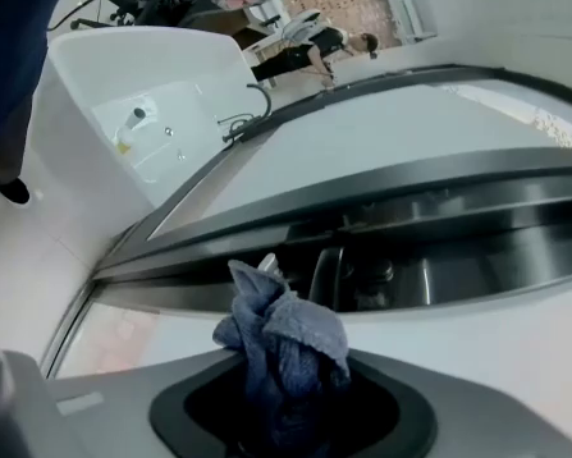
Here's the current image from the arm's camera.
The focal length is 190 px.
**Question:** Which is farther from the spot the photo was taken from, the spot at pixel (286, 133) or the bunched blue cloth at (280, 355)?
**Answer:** the spot at pixel (286, 133)

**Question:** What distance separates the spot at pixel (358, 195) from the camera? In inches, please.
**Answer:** ~9.1 in

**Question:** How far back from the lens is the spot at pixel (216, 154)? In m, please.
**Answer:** ~0.936 m

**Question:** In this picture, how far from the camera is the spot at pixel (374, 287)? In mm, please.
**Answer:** ~178 mm

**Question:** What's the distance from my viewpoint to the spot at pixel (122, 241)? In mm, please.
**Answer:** ~779 mm

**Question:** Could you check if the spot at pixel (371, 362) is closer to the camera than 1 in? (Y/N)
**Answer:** N

